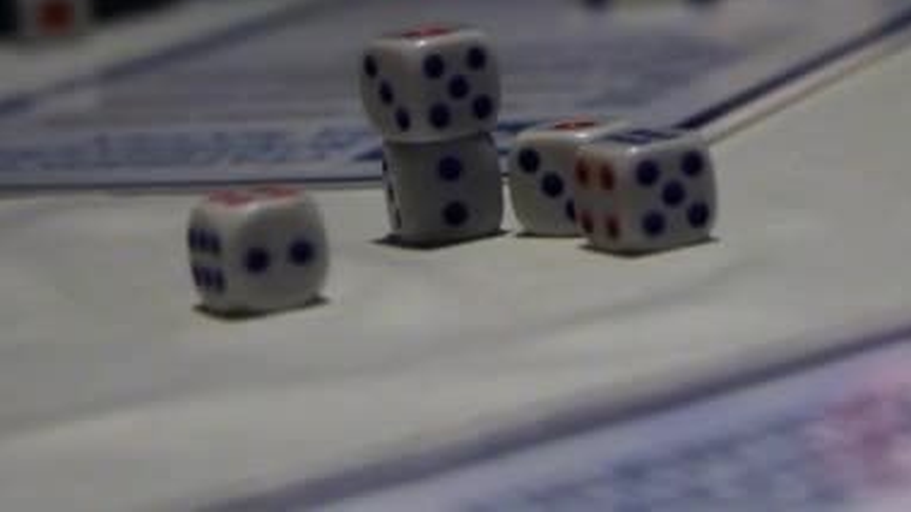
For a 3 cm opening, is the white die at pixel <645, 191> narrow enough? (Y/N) Y
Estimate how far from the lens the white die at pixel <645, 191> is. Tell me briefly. 44.0 cm, roughly.
